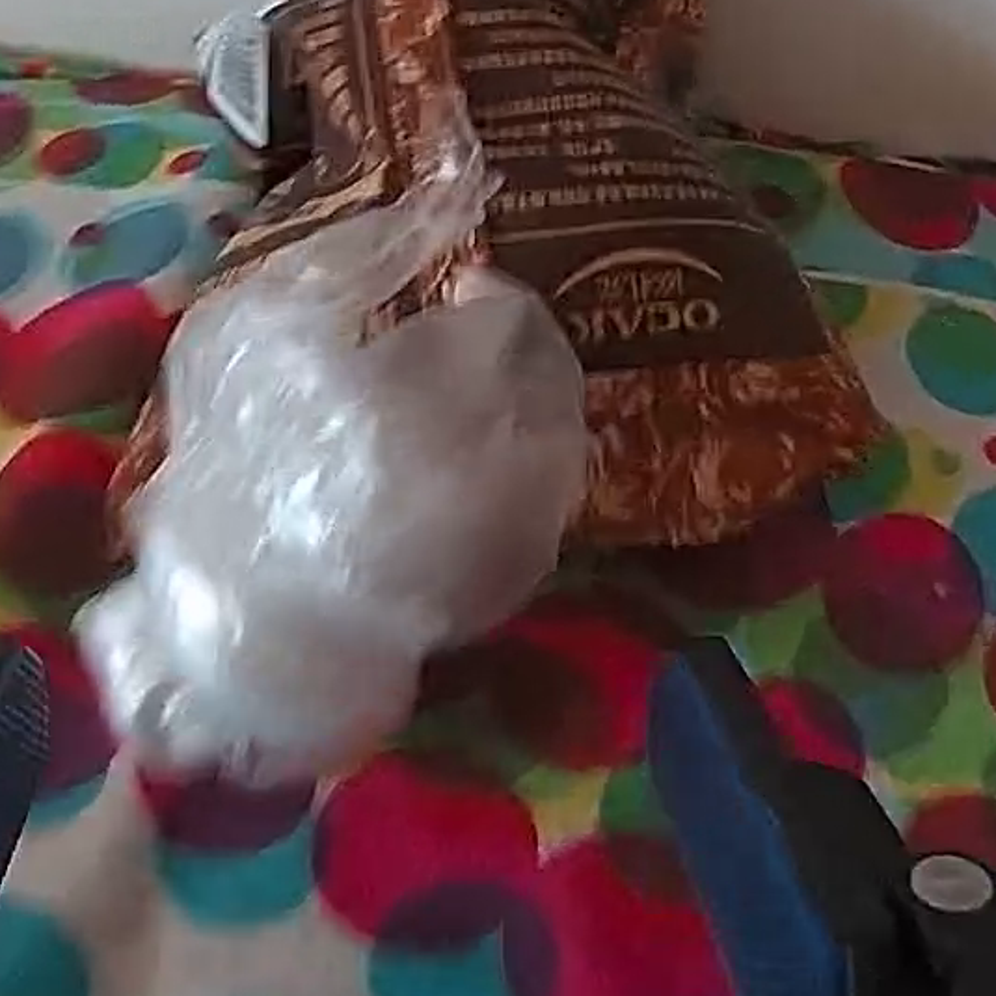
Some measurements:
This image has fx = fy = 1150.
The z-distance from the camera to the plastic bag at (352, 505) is 0.116 m.
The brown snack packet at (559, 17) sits 0.162 m from the camera.
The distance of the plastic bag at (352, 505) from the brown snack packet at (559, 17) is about 0.085 m.
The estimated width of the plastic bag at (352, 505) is 0.047 m.
